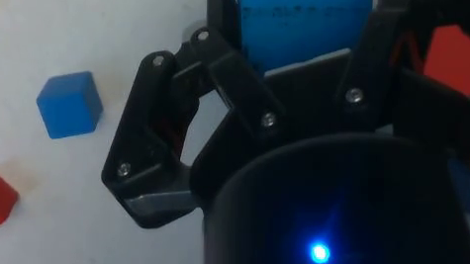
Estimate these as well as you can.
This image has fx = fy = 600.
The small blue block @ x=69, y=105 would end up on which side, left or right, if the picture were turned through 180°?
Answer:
Right
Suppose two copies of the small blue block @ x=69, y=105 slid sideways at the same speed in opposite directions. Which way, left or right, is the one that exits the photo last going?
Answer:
Right
